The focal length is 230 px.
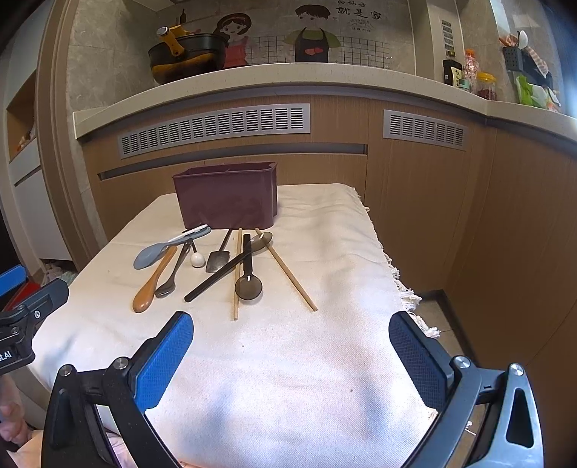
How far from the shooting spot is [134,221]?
0.48m

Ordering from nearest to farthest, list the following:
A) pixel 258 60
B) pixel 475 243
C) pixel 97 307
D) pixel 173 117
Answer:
pixel 97 307, pixel 173 117, pixel 475 243, pixel 258 60

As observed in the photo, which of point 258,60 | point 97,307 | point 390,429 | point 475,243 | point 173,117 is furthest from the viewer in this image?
point 258,60

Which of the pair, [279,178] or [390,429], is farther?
[279,178]

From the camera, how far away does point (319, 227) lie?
1.292 feet

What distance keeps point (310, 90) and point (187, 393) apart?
2.027ft

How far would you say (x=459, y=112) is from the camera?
0.47m

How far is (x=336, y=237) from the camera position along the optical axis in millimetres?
359

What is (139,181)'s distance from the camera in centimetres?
61.4

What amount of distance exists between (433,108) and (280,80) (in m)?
0.42

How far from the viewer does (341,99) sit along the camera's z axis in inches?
19.70

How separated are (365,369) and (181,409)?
6.49 inches

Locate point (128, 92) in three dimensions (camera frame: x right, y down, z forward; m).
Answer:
(-0.735, -0.661, 0.726)

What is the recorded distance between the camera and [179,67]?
1.911ft

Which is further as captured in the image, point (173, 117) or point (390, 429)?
point (173, 117)

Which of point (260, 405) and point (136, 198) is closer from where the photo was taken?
point (260, 405)

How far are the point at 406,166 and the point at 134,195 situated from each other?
0.84 metres

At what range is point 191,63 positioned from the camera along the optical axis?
1.927 feet

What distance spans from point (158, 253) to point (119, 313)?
4.88 inches

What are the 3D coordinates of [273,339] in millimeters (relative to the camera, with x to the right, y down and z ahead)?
(-14, 103, 209)

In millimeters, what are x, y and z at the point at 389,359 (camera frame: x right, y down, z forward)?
(92, 114, 175)

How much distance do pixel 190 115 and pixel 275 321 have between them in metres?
0.56

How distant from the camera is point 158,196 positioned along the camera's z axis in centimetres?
64.0
